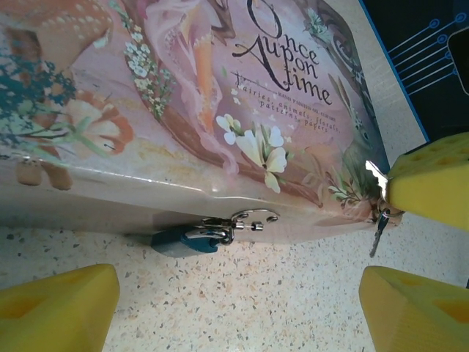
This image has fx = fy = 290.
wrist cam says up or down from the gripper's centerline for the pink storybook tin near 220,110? up
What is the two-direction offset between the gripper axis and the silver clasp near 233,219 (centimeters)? left by 0.2; up by 0.4
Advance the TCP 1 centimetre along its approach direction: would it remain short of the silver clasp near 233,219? yes
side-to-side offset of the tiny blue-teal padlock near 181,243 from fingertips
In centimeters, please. left by 2.6
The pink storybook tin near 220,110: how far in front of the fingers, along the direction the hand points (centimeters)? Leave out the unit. 4.1
